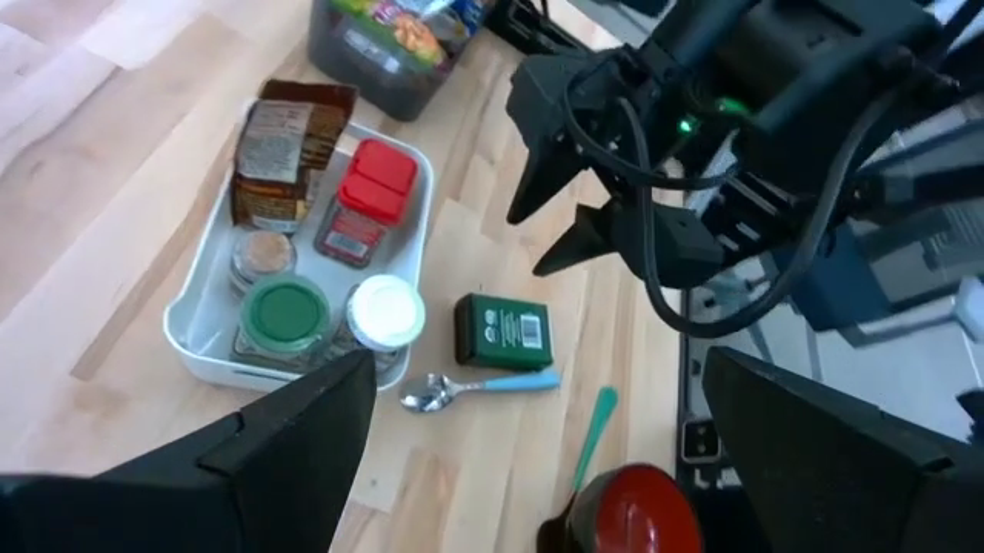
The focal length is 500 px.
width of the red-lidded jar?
46 millimeters
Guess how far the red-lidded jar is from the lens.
341 millimeters
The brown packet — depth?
333 millimeters
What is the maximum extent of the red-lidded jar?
97 millimeters
